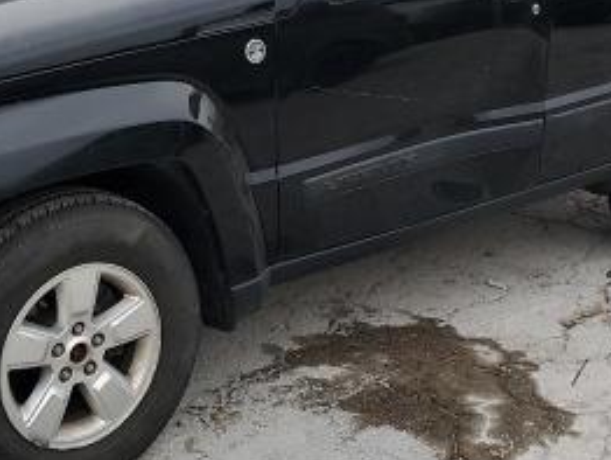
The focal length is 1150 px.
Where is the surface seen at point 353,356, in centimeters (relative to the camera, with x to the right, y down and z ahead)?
(15, 42, 392)

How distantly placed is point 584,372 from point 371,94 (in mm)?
1161

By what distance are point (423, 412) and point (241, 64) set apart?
3.91 ft

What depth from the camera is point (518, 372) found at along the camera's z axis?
386 cm

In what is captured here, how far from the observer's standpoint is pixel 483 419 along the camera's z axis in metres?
3.54

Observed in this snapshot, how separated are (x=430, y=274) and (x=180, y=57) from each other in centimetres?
190

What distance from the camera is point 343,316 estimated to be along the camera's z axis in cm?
423

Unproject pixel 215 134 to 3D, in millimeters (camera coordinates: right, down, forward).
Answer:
(-241, -257, 3080)

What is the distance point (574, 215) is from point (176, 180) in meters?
2.82

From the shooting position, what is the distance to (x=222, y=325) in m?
3.32

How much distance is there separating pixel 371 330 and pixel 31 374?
1.48 metres

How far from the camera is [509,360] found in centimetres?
394

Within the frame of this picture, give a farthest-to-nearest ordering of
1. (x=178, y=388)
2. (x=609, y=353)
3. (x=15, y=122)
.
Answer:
(x=609, y=353)
(x=178, y=388)
(x=15, y=122)

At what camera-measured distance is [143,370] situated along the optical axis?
3.10 metres

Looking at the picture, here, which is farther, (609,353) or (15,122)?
(609,353)

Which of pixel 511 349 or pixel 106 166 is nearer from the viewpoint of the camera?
pixel 106 166

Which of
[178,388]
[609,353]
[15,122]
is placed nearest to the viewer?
[15,122]

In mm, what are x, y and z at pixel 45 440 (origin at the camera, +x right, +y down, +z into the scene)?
(-664, 536, 2935)

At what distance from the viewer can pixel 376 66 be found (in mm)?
3502

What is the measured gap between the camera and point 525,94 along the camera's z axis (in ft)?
13.1

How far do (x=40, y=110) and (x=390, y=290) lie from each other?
2025mm

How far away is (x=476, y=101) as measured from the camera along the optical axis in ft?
12.6

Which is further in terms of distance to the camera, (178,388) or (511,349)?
(511,349)
